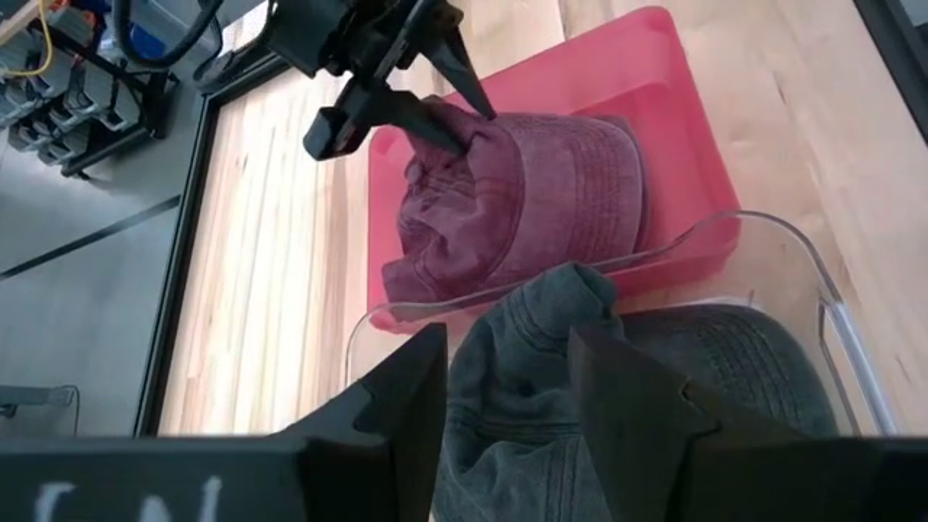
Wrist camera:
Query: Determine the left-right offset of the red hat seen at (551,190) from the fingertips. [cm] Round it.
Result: right 4 cm
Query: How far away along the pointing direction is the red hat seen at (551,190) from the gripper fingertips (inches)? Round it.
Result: 8 in
